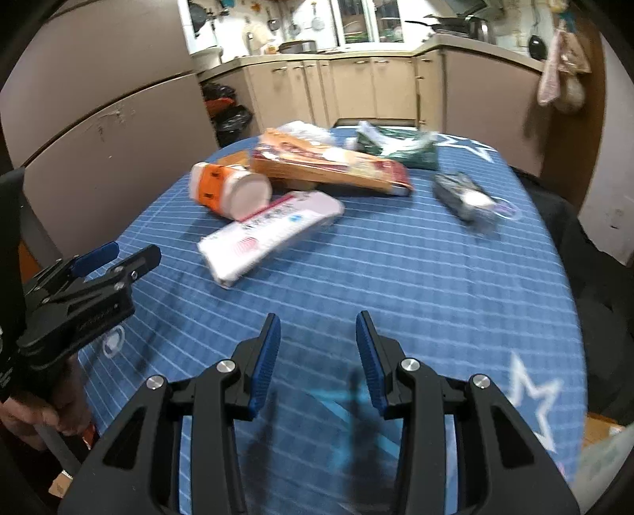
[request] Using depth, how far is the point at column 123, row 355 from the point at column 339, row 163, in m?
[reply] 0.278 m
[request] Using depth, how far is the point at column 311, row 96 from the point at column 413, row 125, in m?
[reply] 1.132 m
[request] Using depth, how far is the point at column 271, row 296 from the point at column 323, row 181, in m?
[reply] 0.122 m
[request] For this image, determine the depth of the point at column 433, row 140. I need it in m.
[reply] 0.253 m
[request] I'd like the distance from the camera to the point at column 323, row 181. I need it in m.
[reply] 0.228 m
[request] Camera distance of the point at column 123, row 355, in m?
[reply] 0.152 m
